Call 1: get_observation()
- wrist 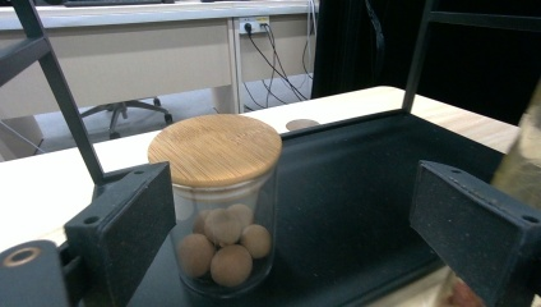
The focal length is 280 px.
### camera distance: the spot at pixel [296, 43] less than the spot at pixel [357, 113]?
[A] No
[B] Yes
A

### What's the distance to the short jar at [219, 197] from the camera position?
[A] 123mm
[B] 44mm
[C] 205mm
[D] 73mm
A

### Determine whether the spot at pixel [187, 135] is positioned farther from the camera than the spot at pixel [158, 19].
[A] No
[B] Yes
A

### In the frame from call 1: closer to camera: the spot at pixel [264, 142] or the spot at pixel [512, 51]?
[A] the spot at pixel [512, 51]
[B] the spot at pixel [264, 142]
B

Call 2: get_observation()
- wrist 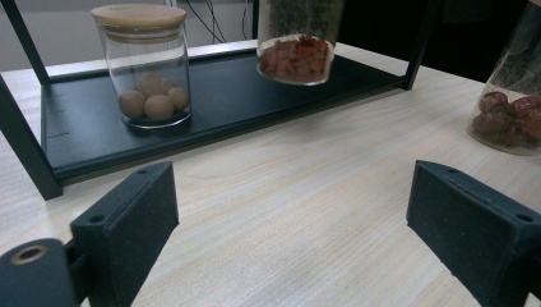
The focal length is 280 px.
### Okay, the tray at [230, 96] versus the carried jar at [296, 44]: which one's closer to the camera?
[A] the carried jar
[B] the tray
A

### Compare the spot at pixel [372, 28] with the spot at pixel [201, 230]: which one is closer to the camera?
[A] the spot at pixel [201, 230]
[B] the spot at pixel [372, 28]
A

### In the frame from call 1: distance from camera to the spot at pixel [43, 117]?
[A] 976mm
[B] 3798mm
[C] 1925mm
C

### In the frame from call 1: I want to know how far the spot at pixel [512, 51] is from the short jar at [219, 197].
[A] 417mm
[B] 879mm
B

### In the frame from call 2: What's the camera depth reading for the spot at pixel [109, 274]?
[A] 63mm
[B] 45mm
A

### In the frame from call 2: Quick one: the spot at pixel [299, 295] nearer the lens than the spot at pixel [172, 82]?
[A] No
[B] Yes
B

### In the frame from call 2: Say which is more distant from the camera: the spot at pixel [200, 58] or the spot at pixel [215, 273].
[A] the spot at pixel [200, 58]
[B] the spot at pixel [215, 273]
A

